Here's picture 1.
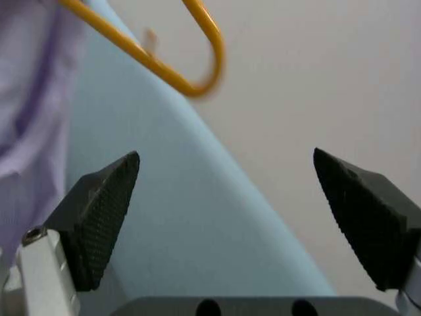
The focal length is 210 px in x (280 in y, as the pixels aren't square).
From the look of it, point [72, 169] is 65.7 cm from the camera.
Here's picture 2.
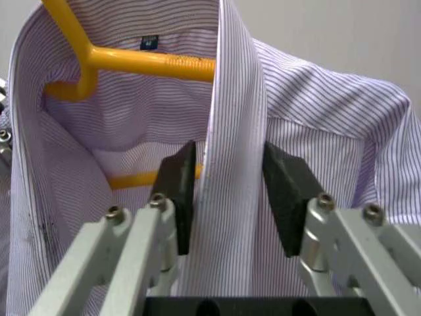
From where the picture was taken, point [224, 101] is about 12.8 cm away.
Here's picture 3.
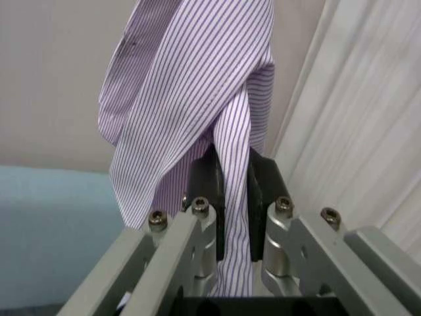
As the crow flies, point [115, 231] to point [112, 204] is 6.9 cm.
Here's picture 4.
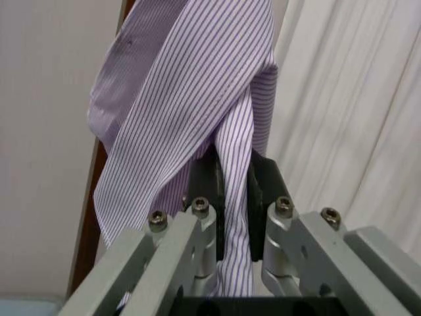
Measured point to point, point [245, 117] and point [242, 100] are 0.8 cm apart.
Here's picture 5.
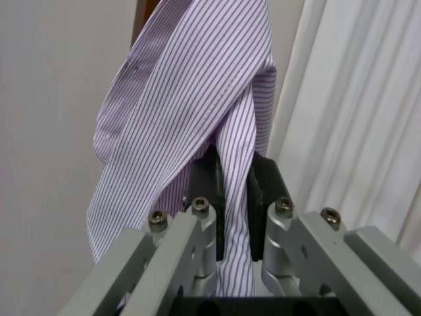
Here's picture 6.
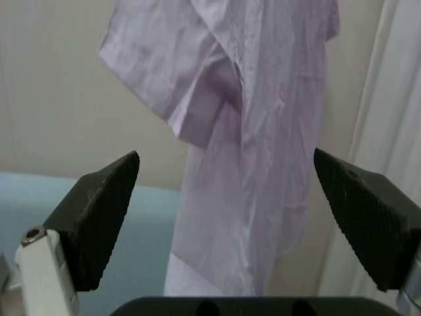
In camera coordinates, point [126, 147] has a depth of 62.5 cm.
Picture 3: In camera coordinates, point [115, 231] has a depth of 69.0 cm.
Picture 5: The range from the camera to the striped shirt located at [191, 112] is 12.2 cm.
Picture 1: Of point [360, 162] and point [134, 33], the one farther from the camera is point [134, 33].
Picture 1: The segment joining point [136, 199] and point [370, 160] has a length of 58.7 cm.
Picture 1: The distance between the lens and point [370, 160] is 49.5 cm.
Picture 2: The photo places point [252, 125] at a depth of 14.4 cm.
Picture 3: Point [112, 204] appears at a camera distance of 68.5 cm.
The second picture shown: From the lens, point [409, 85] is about 40.9 cm away.
